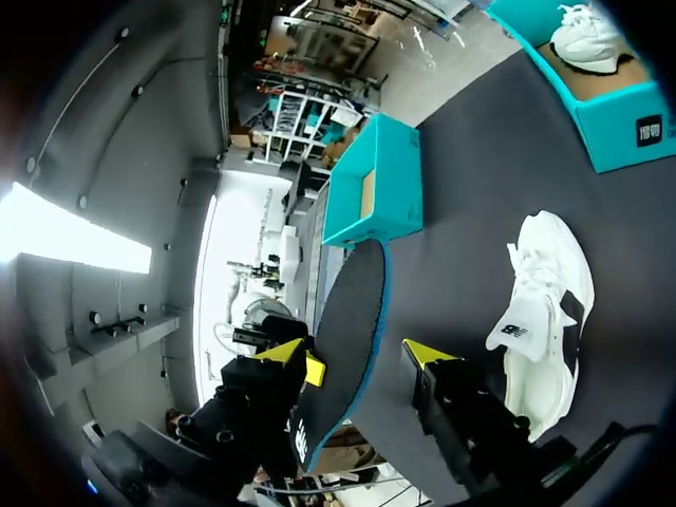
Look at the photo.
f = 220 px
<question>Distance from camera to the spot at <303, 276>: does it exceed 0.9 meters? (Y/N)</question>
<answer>Y</answer>
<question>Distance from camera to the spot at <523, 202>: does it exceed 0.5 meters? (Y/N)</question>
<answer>N</answer>
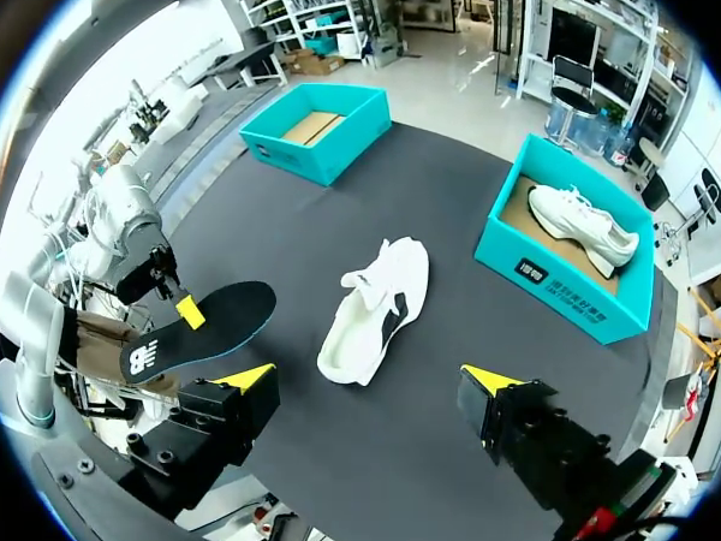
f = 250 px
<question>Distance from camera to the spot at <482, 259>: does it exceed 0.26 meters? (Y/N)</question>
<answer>Y</answer>
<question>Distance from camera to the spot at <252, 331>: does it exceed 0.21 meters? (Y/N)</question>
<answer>Y</answer>
